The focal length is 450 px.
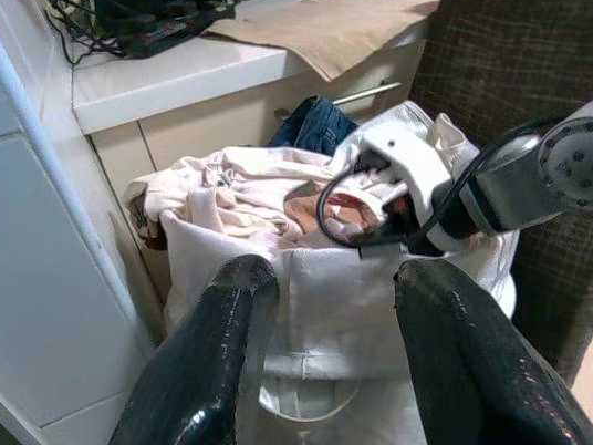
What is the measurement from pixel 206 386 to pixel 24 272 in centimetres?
31.9

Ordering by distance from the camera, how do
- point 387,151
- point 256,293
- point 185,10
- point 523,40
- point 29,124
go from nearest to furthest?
point 256,293
point 29,124
point 387,151
point 523,40
point 185,10

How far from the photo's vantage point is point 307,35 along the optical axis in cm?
70.1

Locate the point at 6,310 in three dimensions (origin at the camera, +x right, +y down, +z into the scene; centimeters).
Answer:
(-21.3, 6.4, 32.7)

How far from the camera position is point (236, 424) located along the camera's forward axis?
0.198ft

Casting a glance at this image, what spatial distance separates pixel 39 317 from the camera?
34.3 centimetres

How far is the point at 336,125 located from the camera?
67.1cm

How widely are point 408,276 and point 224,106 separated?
603 millimetres

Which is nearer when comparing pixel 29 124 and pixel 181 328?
pixel 181 328

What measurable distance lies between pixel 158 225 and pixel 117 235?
0.209ft

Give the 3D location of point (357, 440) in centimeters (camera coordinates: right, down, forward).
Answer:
(5.7, 20.2, 41.4)

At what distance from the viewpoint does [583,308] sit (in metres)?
0.464

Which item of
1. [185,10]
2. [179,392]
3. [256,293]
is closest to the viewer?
[179,392]

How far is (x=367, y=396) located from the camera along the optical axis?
15.59 inches

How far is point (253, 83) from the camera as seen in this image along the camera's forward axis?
25.78 inches

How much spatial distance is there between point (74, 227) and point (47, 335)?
0.326ft

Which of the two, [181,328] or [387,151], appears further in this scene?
[387,151]

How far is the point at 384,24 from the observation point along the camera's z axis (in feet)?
2.284

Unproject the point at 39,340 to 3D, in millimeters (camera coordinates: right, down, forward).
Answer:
(-203, 93, 351)

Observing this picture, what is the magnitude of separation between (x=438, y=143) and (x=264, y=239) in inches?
11.08

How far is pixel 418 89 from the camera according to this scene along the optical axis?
2.353ft

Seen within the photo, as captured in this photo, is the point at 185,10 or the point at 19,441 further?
the point at 185,10

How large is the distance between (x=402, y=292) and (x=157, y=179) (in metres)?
0.416
